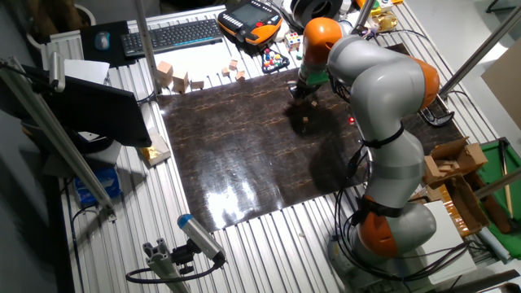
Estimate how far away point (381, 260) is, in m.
0.974
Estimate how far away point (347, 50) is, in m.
1.006
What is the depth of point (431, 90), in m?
0.863
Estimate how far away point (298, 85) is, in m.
1.439
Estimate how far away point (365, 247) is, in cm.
97.5
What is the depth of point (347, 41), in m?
1.023
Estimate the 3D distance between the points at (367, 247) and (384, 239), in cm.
5.0
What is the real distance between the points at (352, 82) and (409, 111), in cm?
19.9
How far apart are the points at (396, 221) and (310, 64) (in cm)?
60.3
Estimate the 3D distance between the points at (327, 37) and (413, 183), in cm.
51.2
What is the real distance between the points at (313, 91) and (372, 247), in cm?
73.4
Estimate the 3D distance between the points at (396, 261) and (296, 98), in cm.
77.9
